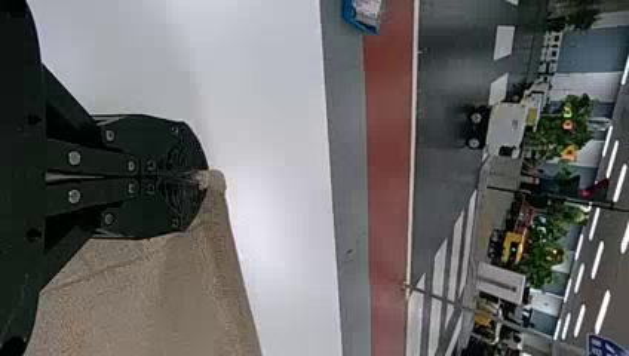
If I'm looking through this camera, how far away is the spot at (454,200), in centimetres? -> Approximately 485.2 cm.
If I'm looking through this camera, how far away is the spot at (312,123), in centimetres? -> Approximately 41.8 cm.
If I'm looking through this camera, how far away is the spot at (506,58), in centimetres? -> Approximately 662.9 cm.
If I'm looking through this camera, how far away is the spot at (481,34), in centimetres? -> Approximately 453.3 cm.
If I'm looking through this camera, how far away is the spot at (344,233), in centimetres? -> Approximately 218.8 cm.
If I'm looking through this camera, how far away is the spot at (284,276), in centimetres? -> Approximately 42.9 cm.
